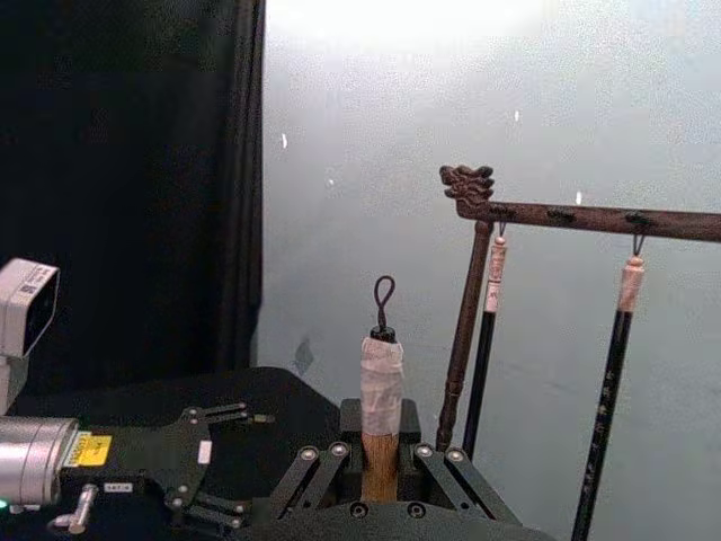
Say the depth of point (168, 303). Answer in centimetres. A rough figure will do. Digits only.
91
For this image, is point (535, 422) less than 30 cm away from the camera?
no
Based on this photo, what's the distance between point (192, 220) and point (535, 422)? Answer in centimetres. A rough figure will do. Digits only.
75
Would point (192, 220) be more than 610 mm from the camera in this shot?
yes
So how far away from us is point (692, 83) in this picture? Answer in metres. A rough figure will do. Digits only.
0.34
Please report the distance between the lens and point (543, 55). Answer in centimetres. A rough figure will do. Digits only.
44
